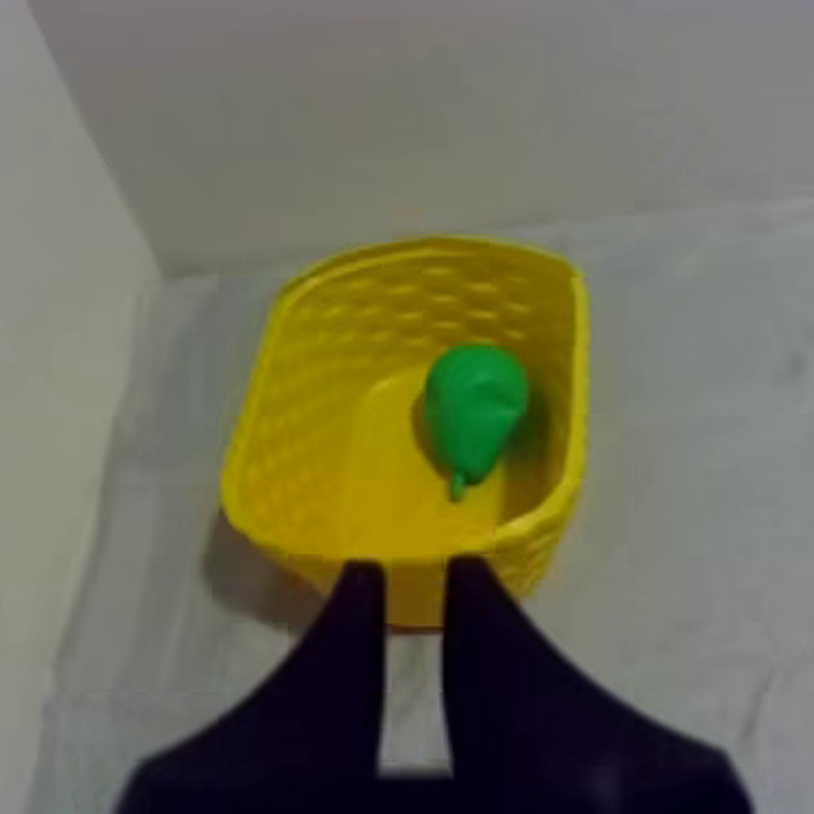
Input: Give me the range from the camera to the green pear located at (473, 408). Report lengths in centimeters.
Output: About 53.3 centimeters.
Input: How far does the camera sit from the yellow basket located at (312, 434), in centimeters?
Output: That's 55.3 centimeters.
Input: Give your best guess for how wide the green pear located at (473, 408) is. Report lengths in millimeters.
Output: Close to 65 millimeters.
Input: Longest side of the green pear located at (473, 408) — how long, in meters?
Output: Estimated 0.092 meters.
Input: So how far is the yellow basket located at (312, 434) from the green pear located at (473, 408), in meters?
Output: roughly 0.107 meters
